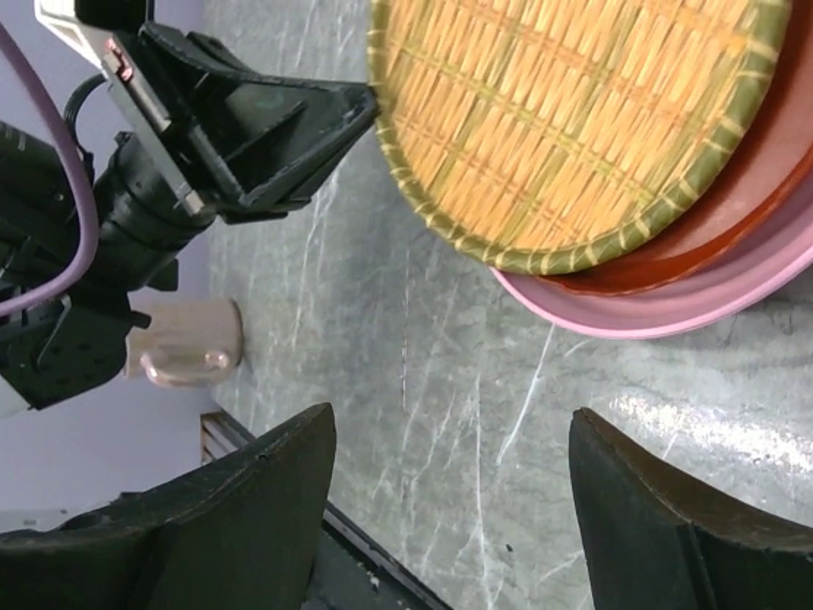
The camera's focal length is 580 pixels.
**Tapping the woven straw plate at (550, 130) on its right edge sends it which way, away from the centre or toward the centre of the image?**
Toward the centre.

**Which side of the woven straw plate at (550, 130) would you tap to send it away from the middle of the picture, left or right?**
Left.

